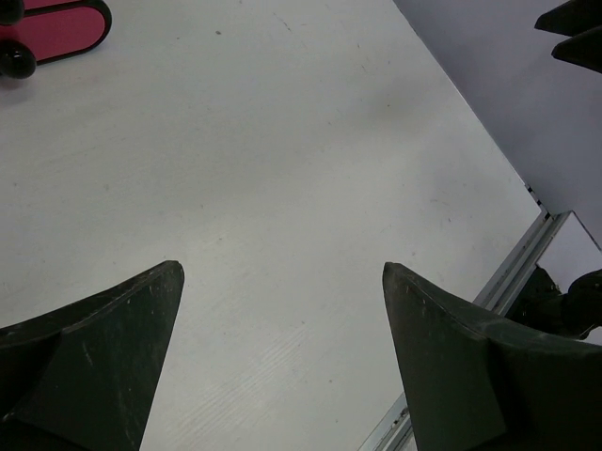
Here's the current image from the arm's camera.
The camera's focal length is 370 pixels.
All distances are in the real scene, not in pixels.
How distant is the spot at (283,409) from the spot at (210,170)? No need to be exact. 25 cm or so.
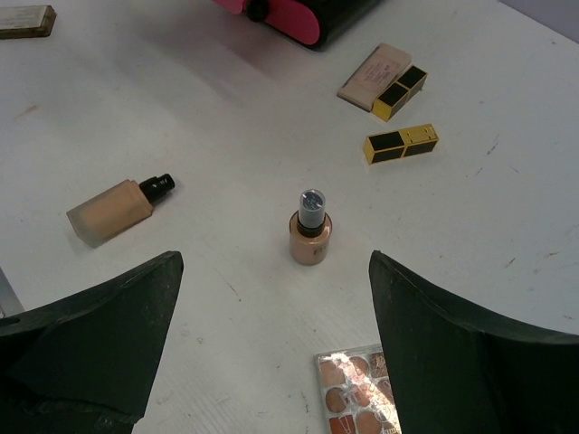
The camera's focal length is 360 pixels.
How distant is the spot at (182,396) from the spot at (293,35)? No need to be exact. 43 cm or so.
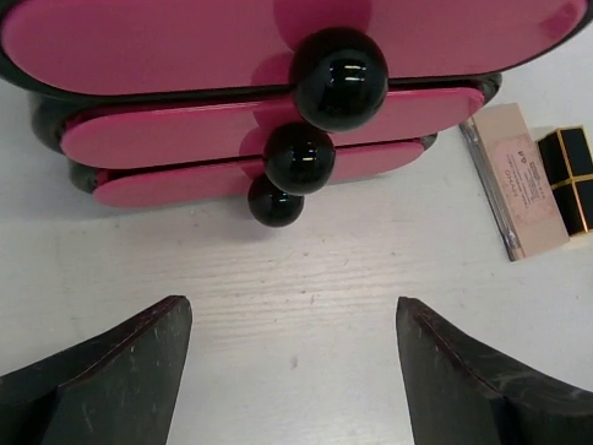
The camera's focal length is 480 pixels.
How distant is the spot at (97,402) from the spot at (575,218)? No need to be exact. 33 cm or so.
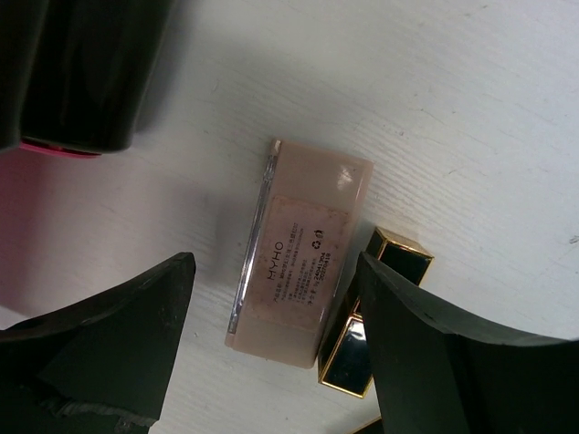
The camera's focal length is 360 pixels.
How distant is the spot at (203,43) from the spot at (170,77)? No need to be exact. 2 cm or so.
